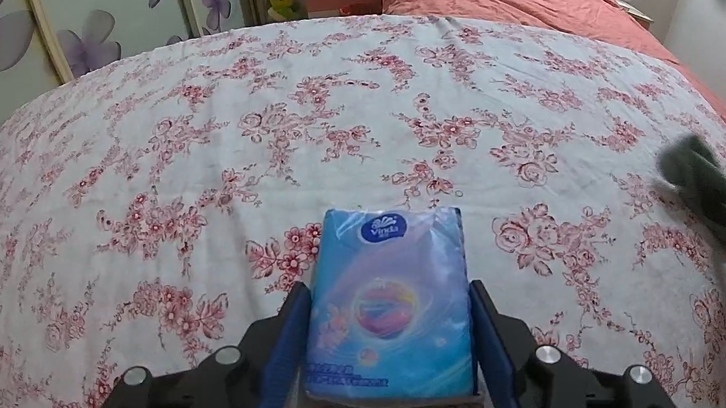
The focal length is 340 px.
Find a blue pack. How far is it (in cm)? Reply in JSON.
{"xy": [389, 322], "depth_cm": 9.8}
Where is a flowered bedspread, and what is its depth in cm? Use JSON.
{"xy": [144, 212], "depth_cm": 15.3}
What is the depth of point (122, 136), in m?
0.200
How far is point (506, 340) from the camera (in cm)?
8.0
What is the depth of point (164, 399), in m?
0.058
